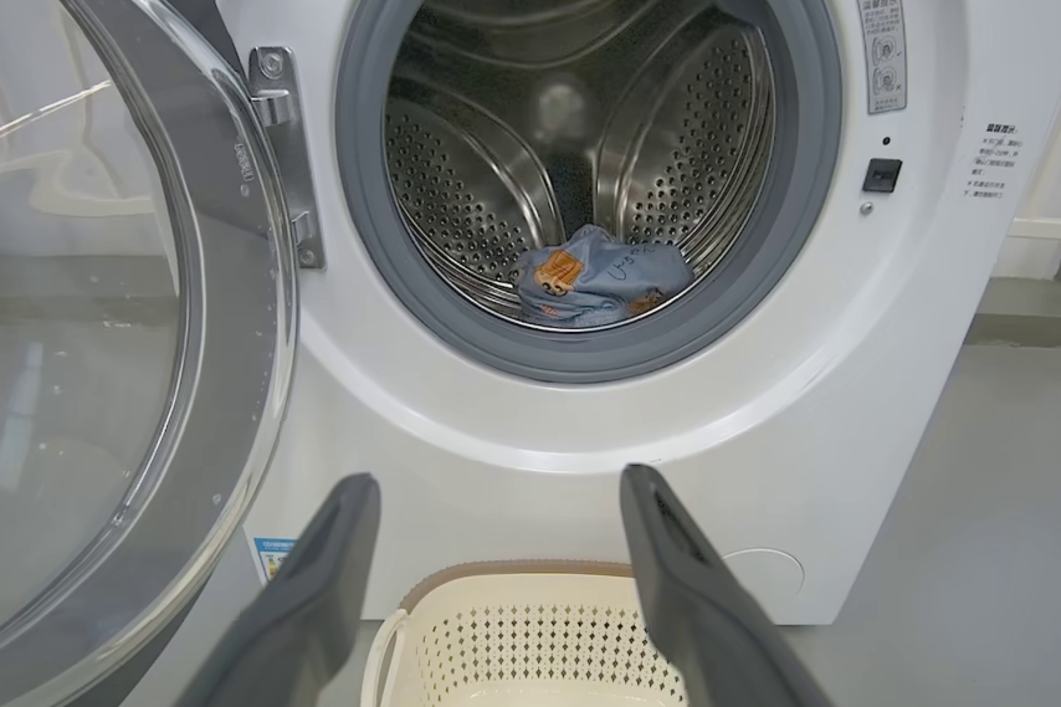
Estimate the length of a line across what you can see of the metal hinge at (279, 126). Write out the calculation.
True span ≈ 13.9 cm
Edge pixels: (267, 47), (302, 267)
Apparent span = sqrt((302 - 267)^2 + (267 - 47)^2) = 223 px
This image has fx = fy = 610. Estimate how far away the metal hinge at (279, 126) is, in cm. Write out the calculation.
Depth = focal length * true span / apparent span = 610 * 13.9 / 223 = 38.0 cm
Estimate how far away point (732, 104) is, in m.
0.70
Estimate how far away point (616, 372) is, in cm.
48.3
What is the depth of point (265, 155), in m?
0.25
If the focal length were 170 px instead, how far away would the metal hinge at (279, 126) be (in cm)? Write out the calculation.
Depth = focal length * true span / apparent span = 170 * 13.9 / 223 = 10.6 cm
